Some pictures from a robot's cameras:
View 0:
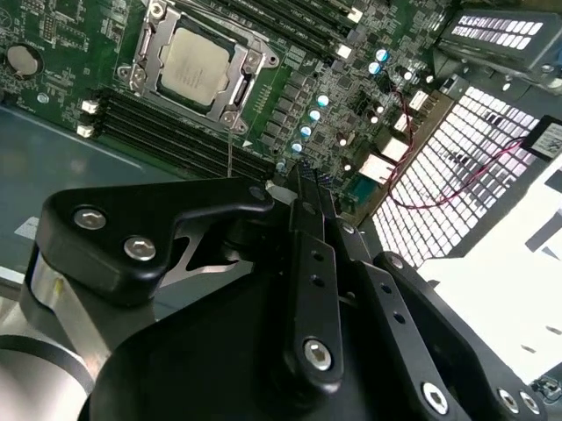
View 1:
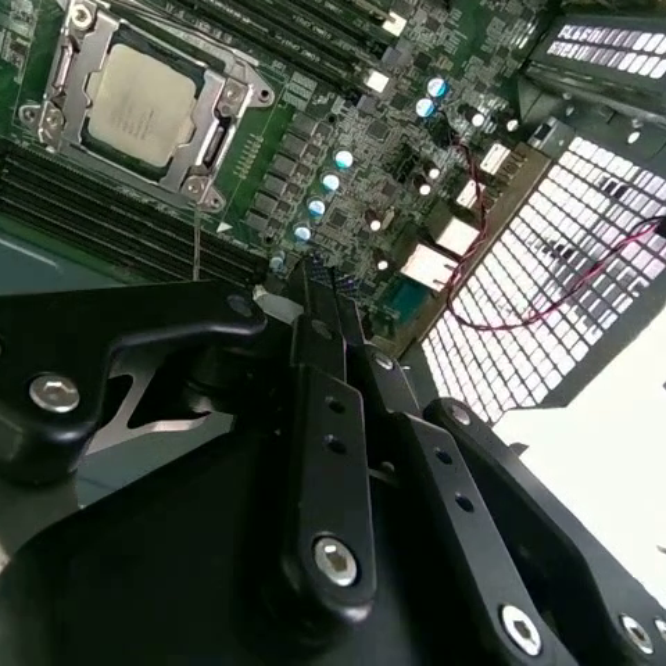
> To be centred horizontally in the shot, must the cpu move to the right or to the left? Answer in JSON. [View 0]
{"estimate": "right"}
